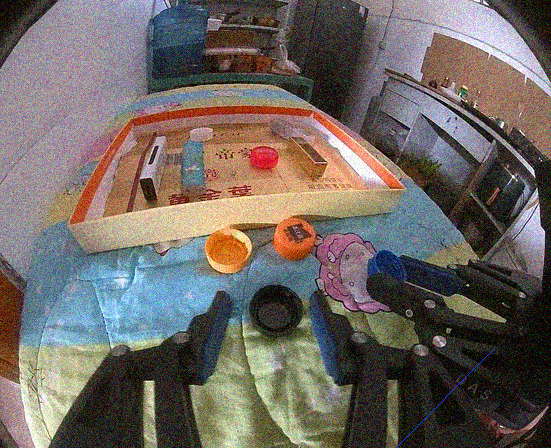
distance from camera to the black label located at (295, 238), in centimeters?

14.9 centimetres.

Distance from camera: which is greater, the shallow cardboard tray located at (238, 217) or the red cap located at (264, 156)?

The red cap.

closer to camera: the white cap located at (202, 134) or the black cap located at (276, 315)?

The black cap.

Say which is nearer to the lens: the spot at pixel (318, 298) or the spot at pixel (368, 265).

The spot at pixel (318, 298).

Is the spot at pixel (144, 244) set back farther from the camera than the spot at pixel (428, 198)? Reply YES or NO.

NO.

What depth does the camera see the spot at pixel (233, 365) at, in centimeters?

9.6 centimetres.

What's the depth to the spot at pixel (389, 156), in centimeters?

136.1 centimetres.

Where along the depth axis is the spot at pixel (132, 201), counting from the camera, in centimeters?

16.5 centimetres.

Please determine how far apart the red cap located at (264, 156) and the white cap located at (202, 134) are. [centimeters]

9.5 centimetres.

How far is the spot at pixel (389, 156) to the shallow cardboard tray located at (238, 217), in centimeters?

156.7 centimetres.

